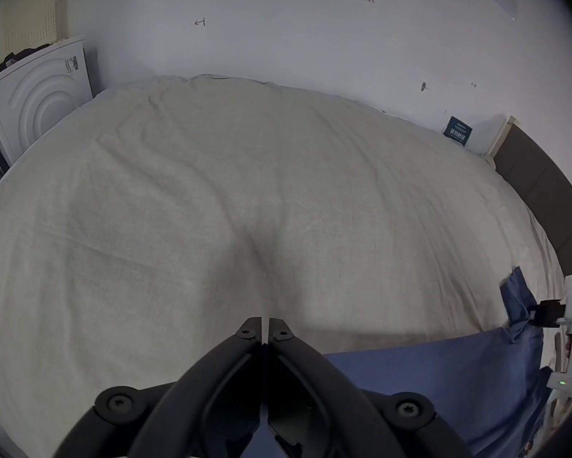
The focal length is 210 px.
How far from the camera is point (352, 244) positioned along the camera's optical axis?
0.240 meters

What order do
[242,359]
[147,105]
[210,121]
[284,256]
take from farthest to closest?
[147,105], [210,121], [284,256], [242,359]

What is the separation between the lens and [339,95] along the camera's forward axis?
754 mm

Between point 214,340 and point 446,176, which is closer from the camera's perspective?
point 214,340

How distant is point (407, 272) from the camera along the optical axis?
0.230m

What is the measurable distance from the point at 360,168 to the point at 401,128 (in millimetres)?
443

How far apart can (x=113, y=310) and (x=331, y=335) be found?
0.207 meters

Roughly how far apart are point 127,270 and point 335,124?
513mm

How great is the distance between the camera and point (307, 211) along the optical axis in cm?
25.8

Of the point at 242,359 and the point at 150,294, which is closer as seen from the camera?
the point at 242,359

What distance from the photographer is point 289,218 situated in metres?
0.246

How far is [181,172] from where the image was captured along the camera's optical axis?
0.261 meters

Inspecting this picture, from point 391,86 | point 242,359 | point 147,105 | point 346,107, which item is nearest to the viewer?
point 242,359

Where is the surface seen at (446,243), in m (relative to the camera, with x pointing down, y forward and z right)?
(0.024, 0.277, 0.262)

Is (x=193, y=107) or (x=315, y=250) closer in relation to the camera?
(x=315, y=250)

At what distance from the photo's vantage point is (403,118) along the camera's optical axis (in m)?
0.780

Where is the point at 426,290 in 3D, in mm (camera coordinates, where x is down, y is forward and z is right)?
(76, 219, 178)

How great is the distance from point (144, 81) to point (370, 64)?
0.937 m

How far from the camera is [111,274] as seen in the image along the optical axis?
0.161 m

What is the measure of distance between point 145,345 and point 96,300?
7.5 centimetres

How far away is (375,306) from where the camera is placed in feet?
0.645

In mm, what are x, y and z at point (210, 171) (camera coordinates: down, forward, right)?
(-82, 273, -106)

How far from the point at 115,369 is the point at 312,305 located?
0.195 m
